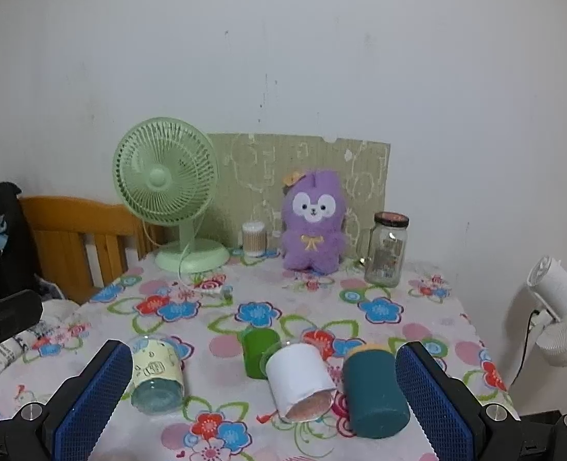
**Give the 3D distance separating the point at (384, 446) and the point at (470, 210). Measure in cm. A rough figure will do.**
62cm

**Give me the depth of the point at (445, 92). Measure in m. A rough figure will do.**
0.62m

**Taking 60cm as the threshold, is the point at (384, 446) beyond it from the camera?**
no

